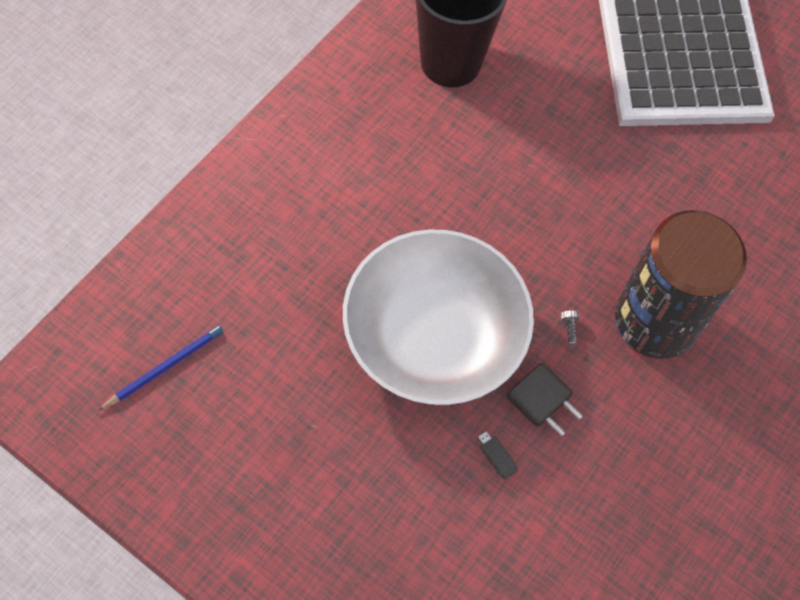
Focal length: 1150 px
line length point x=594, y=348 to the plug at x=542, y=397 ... 7 centimetres
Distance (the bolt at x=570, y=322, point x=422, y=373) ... 12 centimetres
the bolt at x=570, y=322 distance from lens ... 88 centimetres
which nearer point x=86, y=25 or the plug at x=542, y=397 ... the plug at x=542, y=397
